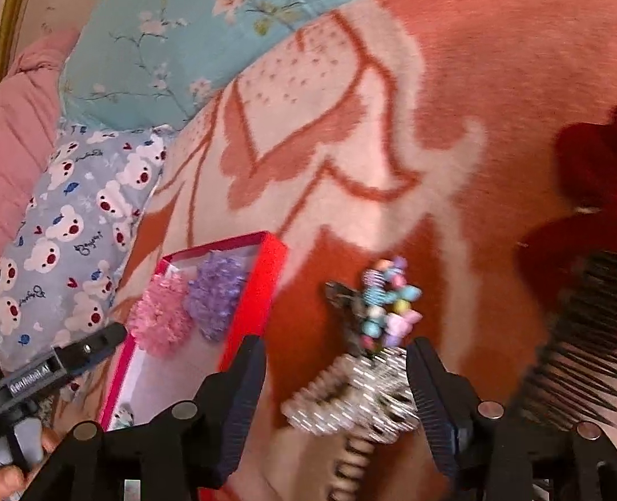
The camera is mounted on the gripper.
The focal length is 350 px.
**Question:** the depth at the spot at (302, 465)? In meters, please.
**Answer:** Looks like 0.164 meters.

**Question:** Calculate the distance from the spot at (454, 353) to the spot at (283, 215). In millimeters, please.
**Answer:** It's about 213 millimeters.

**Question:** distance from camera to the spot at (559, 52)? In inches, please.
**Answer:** Depth: 7.0 inches.

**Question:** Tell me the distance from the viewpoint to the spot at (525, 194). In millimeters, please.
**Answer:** The depth is 173 millimeters.

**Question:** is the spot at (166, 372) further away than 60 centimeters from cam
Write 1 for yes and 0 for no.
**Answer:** 0

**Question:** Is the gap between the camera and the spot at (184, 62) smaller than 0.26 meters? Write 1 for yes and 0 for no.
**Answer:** 0

